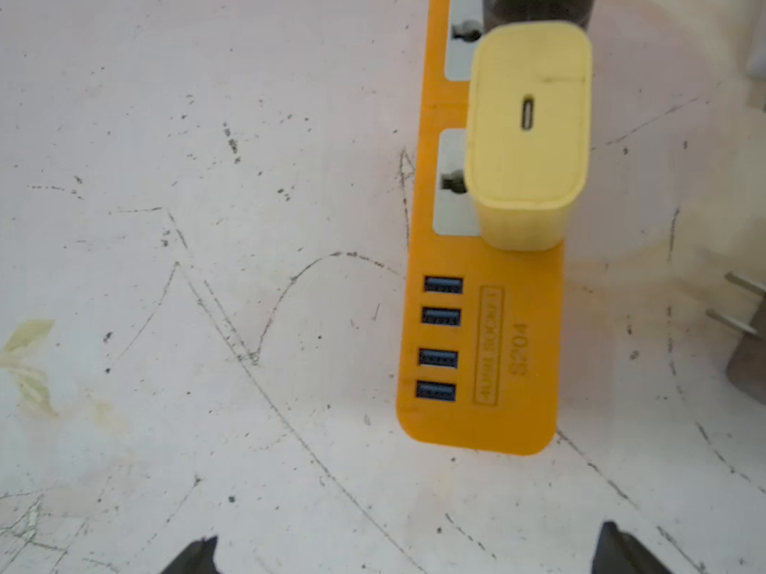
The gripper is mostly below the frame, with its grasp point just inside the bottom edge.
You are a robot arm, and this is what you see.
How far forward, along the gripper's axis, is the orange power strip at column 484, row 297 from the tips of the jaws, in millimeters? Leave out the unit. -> 70
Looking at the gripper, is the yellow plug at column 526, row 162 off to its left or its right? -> right
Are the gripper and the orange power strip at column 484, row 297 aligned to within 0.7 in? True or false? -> False
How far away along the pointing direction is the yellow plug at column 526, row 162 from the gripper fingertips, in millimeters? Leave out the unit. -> 47
